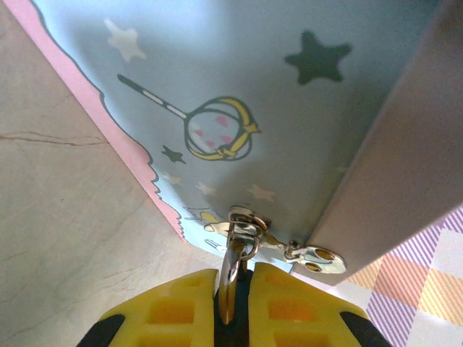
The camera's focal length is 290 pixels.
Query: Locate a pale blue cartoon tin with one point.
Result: (x=253, y=108)
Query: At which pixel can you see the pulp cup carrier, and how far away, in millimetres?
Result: No pulp cup carrier in view.
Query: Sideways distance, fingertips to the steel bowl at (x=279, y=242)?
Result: Steel bowl not visible.
